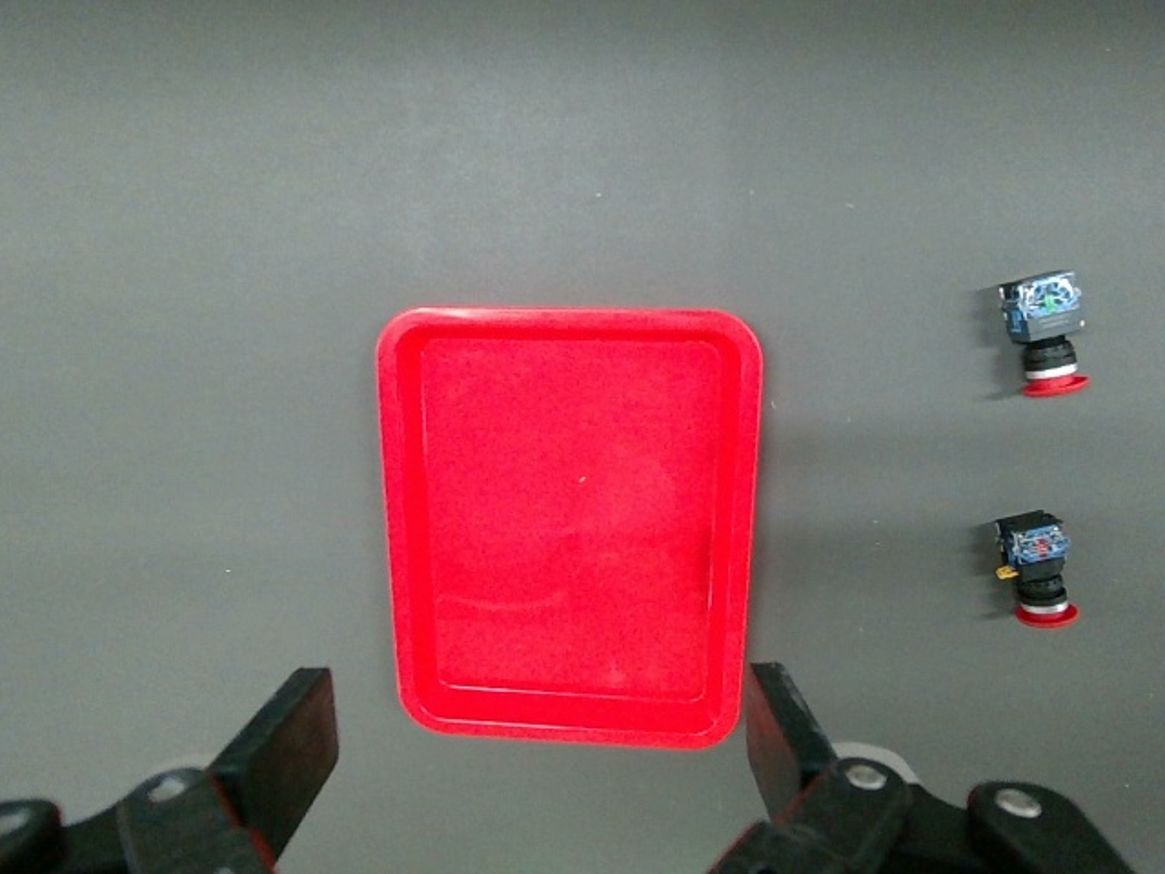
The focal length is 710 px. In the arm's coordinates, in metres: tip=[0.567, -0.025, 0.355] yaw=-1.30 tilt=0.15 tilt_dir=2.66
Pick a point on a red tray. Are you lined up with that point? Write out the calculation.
Red tray: pixel (567, 528)
Where the gripper would land: (624, 434)
Error right in the picture ≈ -0.044 m
Error up in the picture ≈ -0.072 m
Picture right, in the arm's axes = (cos(yaw), sin(yaw)) = (cos(-1.30), sin(-1.30)) = (0.267, -0.964)
Picture up, in the arm's axes = (-sin(yaw), cos(yaw)) = (0.964, 0.267)
Move = error right · picture right + error up · picture up = -0.044 · (0.267, -0.964) + (-0.072) · (0.964, 0.267) = (-0.081, 0.023) m
New position = tip + move = (0.567, -0.025) + (-0.081, 0.023) = (0.486, -0.002) m
Length of the move = √((-0.081)² + 0.023²) = 0.084 m
Lined up (within 0.02 m)? 0.084 ≥ 0.02, so no
